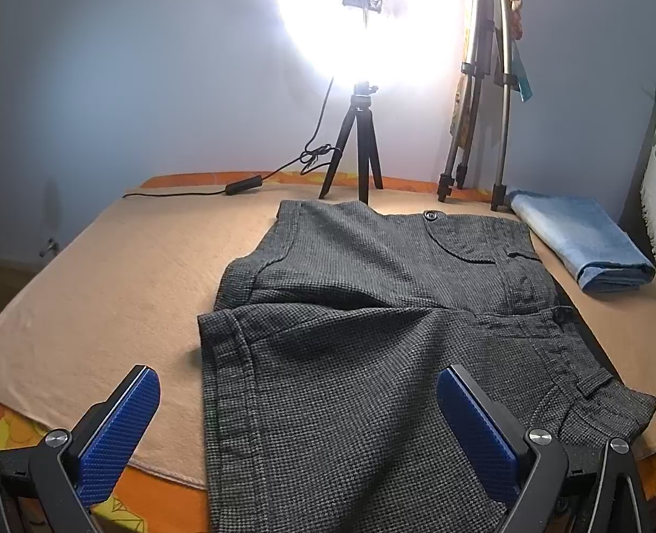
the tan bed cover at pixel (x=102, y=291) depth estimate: 13.4 inches
